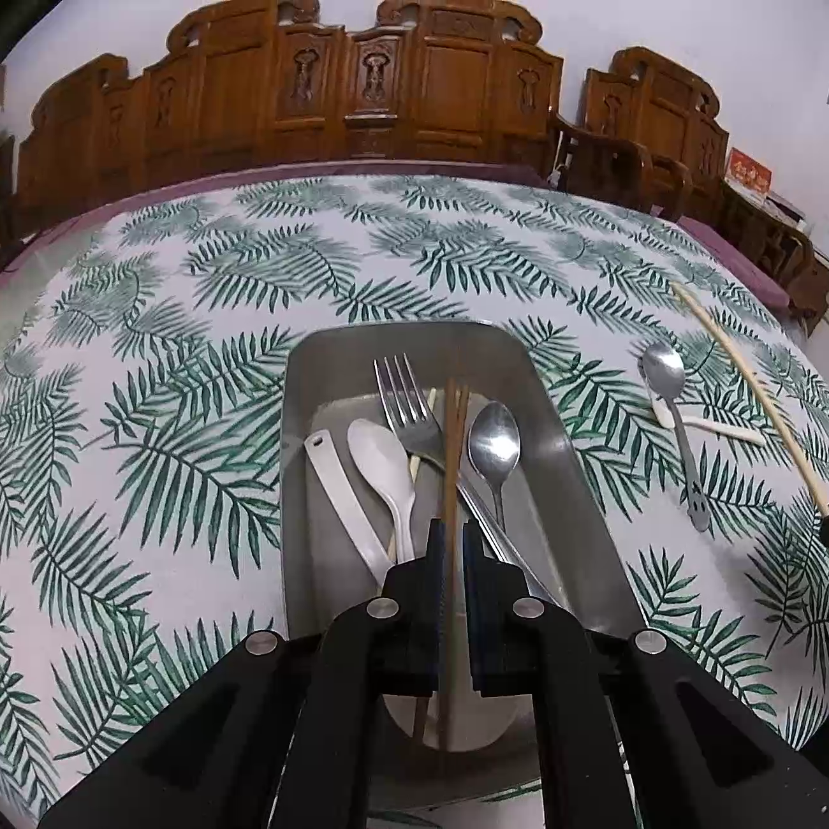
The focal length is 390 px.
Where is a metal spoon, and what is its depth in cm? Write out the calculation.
Position in the image: (493, 440)
Opposite edges: (493, 401), (493, 504)
Size in pixels = 504 − 401 = 103 px
True size ≈ 5.7 cm
Depth = focal length × true size / size in pixels = 390 × 5.7 / 103 = 21.6 cm
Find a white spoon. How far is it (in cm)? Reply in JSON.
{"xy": [380, 460], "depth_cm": 18.3}
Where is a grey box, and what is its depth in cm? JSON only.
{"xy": [303, 383], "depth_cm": 19.1}
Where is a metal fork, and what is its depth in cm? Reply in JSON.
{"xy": [402, 402], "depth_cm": 21.7}
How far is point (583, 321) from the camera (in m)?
0.327
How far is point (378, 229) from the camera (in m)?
0.388
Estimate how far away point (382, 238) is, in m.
0.375
